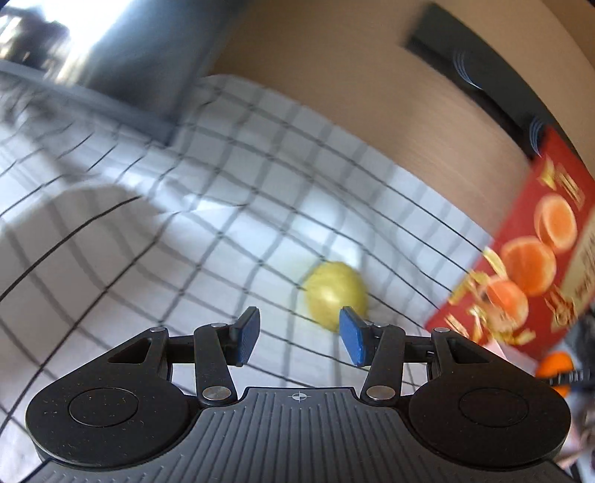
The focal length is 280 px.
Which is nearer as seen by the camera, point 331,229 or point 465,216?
point 331,229

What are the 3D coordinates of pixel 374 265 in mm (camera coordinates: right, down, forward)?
(86, 23, 305)

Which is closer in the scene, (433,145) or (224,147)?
(224,147)

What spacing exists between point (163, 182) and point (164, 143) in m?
0.08

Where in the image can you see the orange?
(556, 366)

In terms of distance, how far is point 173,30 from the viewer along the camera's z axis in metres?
0.15

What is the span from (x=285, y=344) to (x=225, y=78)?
0.29 m

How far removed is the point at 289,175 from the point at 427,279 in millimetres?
247

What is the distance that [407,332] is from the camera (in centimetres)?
32.4

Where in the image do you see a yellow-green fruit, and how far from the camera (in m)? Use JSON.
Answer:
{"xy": [333, 290], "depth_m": 0.236}

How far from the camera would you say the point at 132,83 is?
169 mm

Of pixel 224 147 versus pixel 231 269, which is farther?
pixel 224 147

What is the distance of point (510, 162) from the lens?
0.30m

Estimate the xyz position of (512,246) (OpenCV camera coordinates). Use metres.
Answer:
(0.275, 0.002, 0.279)

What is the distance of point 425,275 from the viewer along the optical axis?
37.1 centimetres

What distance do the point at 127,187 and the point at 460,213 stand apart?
40.0 centimetres

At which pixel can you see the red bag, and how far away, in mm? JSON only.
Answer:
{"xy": [532, 260], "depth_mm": 263}

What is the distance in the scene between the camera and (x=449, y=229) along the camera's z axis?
348mm

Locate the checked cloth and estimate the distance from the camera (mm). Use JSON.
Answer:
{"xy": [186, 242], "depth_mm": 238}

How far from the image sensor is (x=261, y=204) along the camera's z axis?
0.948 ft

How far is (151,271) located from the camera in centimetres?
19.9
